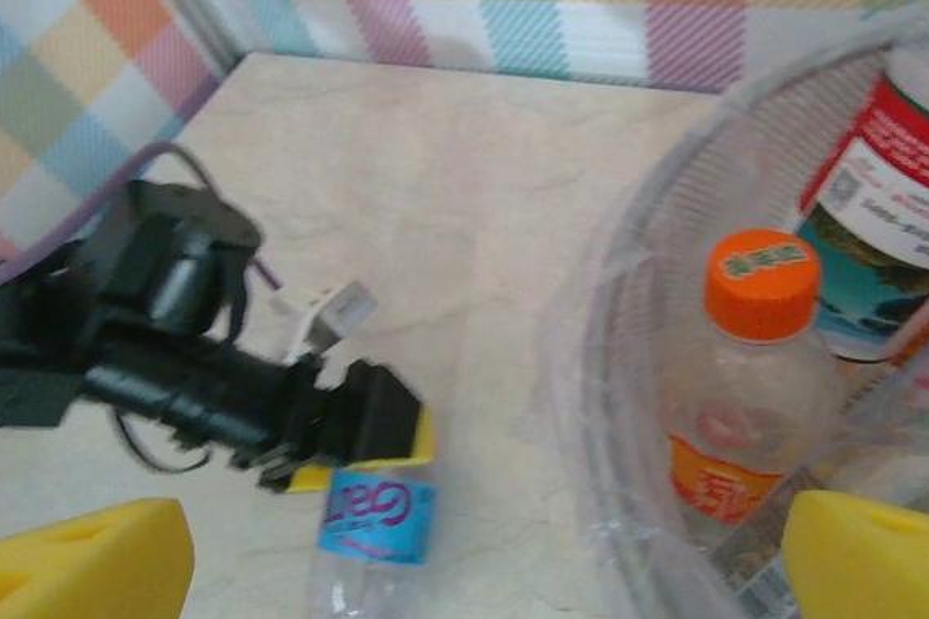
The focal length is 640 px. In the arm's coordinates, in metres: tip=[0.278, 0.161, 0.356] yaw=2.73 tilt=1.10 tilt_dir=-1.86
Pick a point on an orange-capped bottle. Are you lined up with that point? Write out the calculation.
Orange-capped bottle: at (751, 382)
Going straight down, the gripper lands: below the picture
Offset right in the picture: about 0.063 m
Offset up in the picture: about 0.069 m
Picture right, in the arm's axes = (cos(yaw), sin(yaw)) = (cos(2.73), sin(2.73)) = (-0.916, 0.400)
Picture up, in the arm's axes = (-sin(yaw), cos(yaw)) = (-0.400, -0.916)
Move = offset right * picture right + offset up * picture up = 0.063 * (-0.916, 0.400) + 0.069 * (-0.400, -0.916) = (-0.085, -0.038) m
New position = tip + move = (0.278, 0.161) + (-0.085, -0.038) = (0.193, 0.123) m
Distance to move = sqrt((-0.085)^2 + (-0.038)^2) = 0.093 m
Lined up (within 0.02 m)? 0.093 >= 0.02, so no
